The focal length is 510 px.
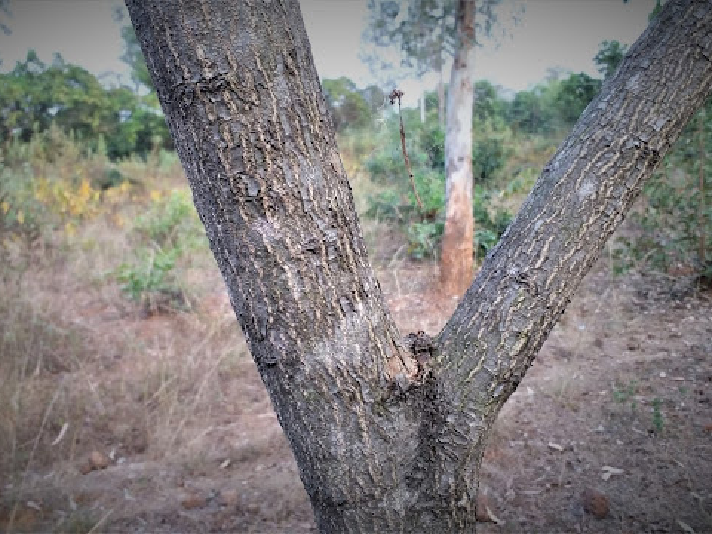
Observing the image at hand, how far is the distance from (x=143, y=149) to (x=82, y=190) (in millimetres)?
6108

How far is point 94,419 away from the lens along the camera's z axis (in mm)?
2694

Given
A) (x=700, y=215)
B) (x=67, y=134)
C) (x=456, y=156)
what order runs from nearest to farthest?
(x=700, y=215) → (x=456, y=156) → (x=67, y=134)

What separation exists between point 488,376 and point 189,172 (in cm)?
70

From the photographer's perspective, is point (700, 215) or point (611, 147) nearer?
point (611, 147)

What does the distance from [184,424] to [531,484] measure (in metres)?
1.73

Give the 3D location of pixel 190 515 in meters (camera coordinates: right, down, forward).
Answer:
(-0.66, 0.99, 2.01)

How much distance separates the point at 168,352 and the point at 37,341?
85 cm

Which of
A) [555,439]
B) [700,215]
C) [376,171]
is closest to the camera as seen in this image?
[555,439]

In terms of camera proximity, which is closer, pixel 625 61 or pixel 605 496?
pixel 625 61

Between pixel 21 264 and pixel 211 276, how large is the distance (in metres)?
1.57

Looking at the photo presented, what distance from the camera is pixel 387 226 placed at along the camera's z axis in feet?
16.1

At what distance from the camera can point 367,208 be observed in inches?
204

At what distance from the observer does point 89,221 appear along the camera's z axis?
614cm

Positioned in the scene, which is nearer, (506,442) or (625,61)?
(625,61)

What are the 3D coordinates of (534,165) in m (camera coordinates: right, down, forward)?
(1.58, -0.90, 4.60)

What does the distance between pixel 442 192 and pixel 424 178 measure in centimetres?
29

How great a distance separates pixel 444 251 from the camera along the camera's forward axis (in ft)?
13.3

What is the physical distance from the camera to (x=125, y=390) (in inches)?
114

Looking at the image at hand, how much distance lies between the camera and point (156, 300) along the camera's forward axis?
13.3 feet

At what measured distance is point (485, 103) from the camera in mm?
4357

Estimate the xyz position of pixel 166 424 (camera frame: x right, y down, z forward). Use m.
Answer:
(-0.98, 0.82, 2.62)

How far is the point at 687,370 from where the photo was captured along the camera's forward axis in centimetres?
268
